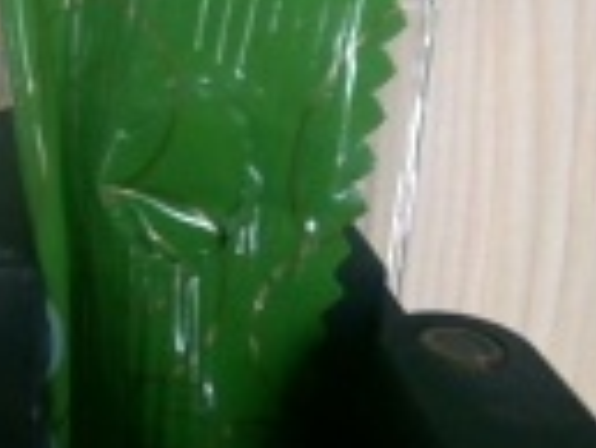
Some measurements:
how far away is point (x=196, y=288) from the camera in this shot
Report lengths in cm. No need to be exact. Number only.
8
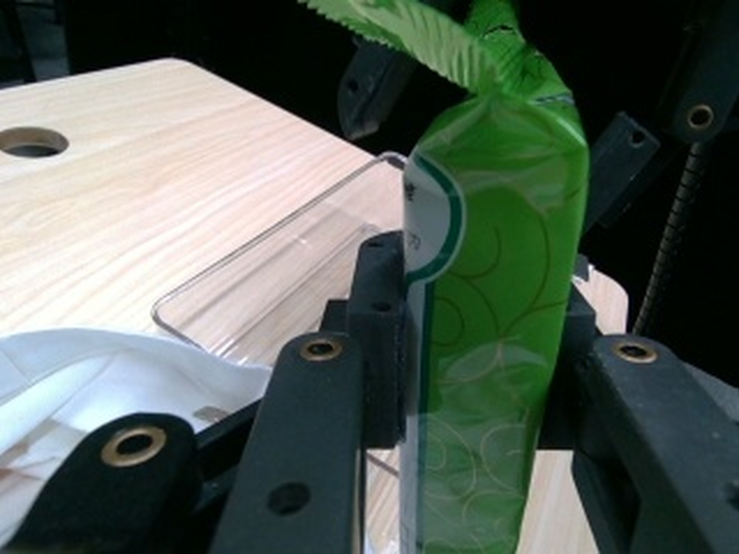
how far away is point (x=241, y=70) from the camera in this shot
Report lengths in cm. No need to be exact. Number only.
121
